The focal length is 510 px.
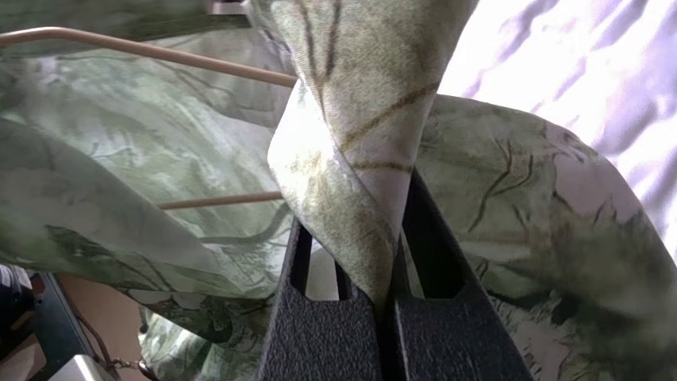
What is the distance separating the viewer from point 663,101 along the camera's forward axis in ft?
1.256

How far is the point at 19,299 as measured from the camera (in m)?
0.606

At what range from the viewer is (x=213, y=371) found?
47.2 cm

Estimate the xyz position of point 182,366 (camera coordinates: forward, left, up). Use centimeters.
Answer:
(49.3, 15.1, -16.8)

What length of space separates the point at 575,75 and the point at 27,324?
65.0 cm

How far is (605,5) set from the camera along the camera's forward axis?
0.425 m

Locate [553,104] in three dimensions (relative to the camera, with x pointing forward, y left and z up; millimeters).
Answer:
(419, -175, 71)

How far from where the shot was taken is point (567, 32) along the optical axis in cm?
43.2

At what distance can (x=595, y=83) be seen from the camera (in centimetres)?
40.9

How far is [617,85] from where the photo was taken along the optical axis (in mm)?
400

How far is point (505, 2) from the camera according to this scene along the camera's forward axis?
466mm

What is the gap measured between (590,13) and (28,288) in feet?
2.247

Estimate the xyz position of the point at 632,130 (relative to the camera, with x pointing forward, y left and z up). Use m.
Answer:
(0.386, -0.219, 0.045)

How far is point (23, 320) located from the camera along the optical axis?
0.607 m
